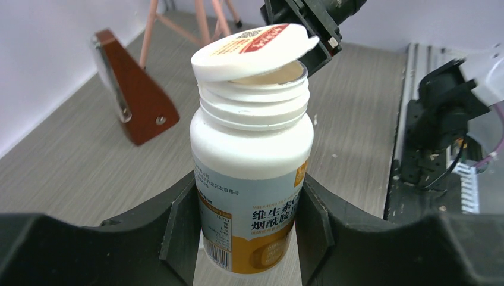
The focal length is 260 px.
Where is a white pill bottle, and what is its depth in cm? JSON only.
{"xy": [251, 123], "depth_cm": 8.2}
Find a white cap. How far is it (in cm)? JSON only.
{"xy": [251, 53], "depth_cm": 7.3}
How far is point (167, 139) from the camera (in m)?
0.51
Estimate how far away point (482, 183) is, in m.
0.42
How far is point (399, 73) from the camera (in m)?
0.59
